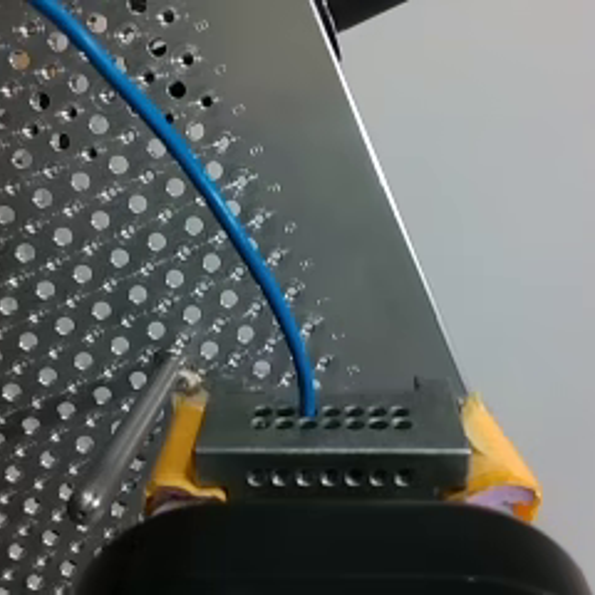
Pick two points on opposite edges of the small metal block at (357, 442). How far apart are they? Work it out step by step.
Actual span: about 3.9 cm
Opposite edges: (199, 442), (467, 442)
Span in the image = 467 - 199 = 268 px
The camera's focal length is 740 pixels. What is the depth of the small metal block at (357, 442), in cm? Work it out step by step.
Distance from the camera = focal length * actual span / span in the image = 740 * 3.9 / 268 = 10.8 cm
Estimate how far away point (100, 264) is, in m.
0.366
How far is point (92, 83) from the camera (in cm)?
34.7
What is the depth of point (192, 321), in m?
0.373
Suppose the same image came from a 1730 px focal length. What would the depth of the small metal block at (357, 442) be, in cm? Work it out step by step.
Distance from the camera = focal length * actual span / span in the image = 1730 * 3.9 / 268 = 25.2 cm
